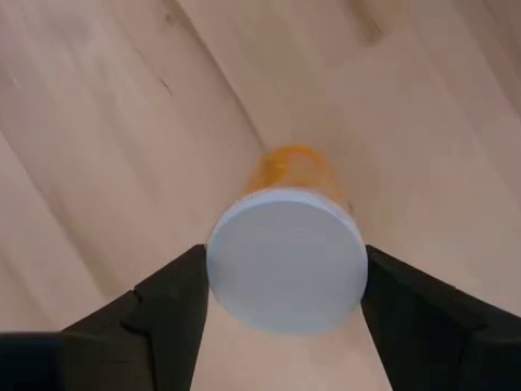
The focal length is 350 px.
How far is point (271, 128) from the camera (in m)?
0.194
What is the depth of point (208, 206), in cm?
20.5
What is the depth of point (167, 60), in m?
0.199
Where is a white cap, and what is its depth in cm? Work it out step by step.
Pixel: (286, 244)
Opposite edges: (207, 261), (366, 261)
Size in the image = 366 - 207 = 159 px
Real size ~ 4.2 cm
Distance = focal length * real size / size in the image = 350 * 4.2 / 159 = 9.2 cm
